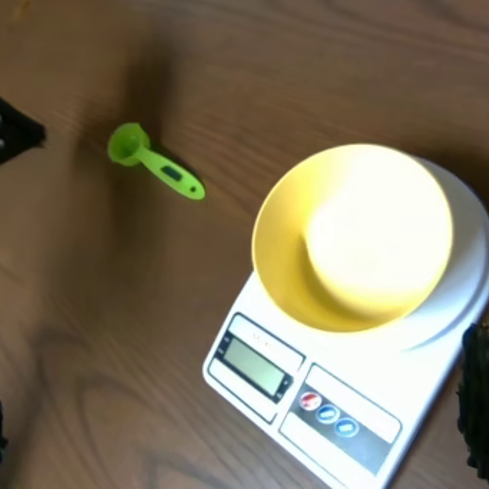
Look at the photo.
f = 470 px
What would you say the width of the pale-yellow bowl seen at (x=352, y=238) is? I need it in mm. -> Roughly 118 millimeters.
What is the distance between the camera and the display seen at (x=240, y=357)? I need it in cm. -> Roughly 35.4 centimeters.
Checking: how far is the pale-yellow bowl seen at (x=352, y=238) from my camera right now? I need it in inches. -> Roughly 12.4 inches.
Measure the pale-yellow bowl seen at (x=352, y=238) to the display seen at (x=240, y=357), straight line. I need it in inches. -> Roughly 4.9 inches.
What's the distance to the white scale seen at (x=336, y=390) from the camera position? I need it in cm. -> Roughly 30.7 centimeters.
